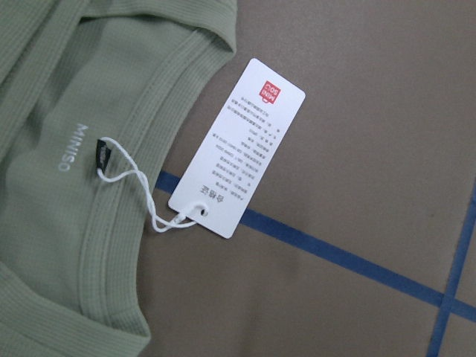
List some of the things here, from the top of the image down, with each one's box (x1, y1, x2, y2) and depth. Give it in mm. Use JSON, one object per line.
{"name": "green shirt", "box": [0, 0, 237, 357], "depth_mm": 170}
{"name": "white paper tag", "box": [169, 59, 305, 238], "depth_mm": 191}

